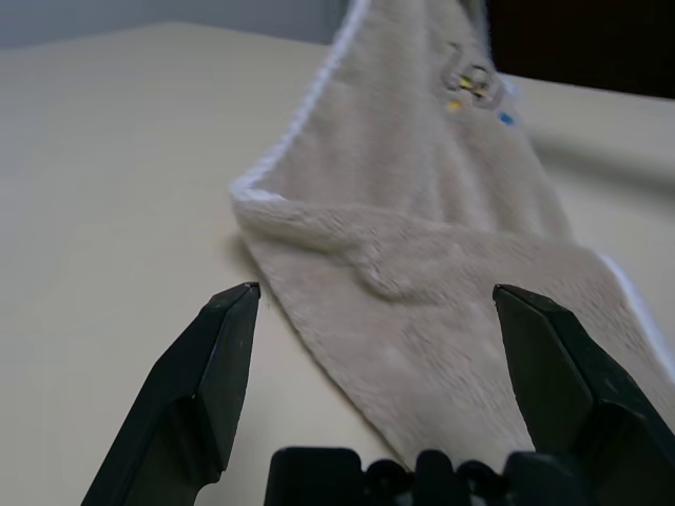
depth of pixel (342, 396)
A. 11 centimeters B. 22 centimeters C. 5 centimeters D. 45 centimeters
B. 22 centimeters
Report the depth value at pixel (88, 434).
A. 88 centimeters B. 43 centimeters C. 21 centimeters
C. 21 centimeters
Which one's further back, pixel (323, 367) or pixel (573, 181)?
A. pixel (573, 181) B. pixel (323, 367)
A. pixel (573, 181)
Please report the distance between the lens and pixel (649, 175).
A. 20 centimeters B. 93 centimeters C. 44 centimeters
C. 44 centimeters
